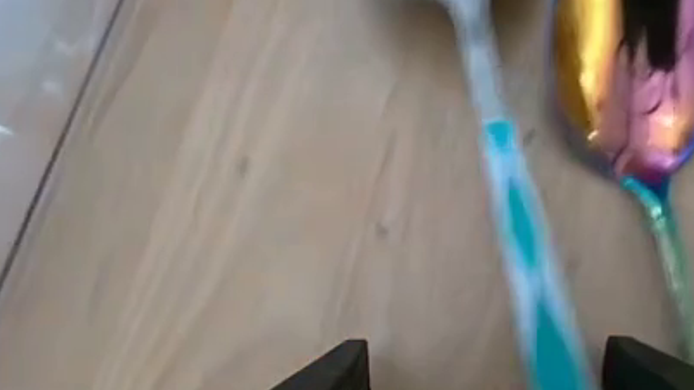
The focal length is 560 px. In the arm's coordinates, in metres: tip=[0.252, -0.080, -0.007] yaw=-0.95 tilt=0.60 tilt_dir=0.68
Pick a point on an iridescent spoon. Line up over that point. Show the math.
Iridescent spoon: at (636, 61)
Going straight down, the gripper lands at: (481, 357)
Offset right in the picture ≈ 0.032 m
Offset up in the picture ≈ 0.058 m
Picture right, in the arm's axes = (cos(yaw), sin(yaw)) = (cos(-0.95), sin(-0.95)) = (0.582, -0.813)
Picture up, in the arm's axes = (-sin(yaw), cos(yaw)) = (0.813, 0.582)
Move = offset right × picture right + offset up × picture up = 0.032 × (0.582, -0.813) + 0.058 × (0.813, 0.582) = (0.066, 0.008) m
Target = tip + move = (0.252, -0.080) + (0.066, 0.008) = (0.318, -0.072) m
Distance to move = √(0.066² + 0.008²) = 0.066 m
Lined up to begin with (within 0.02 m)? 0.066 ≥ 0.02, so no
